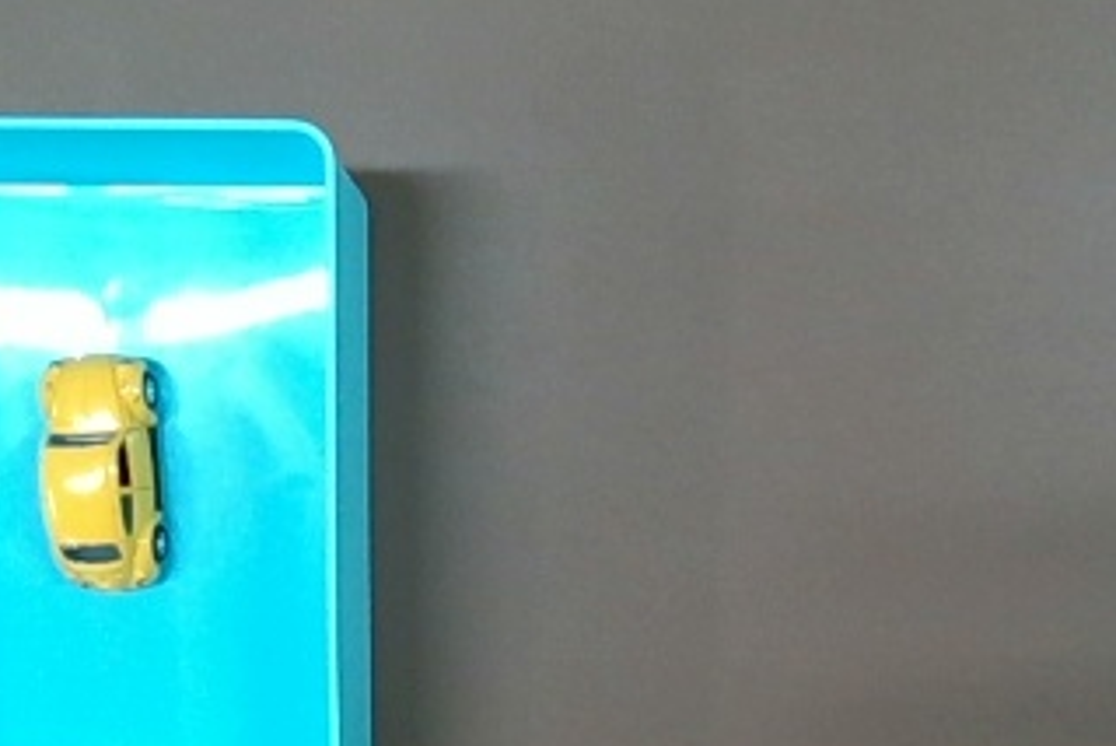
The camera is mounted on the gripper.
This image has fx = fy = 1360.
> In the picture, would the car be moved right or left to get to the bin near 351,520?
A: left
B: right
B
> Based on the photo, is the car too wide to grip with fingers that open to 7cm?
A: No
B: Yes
A
